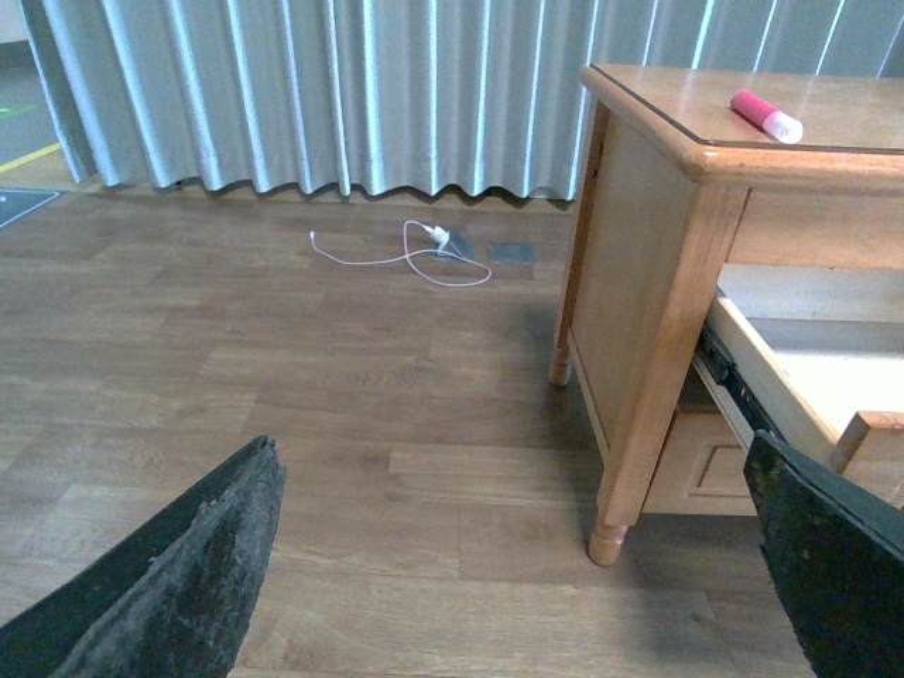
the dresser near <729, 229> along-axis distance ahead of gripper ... 33.2cm
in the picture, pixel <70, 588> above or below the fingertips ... below
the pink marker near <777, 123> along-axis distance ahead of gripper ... 34.4cm
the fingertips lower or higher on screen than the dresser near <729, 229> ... lower
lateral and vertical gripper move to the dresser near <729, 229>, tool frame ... right: 20.1cm / down: 6.8cm
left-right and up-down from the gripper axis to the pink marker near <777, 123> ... right: 22.3cm / up: 0.6cm
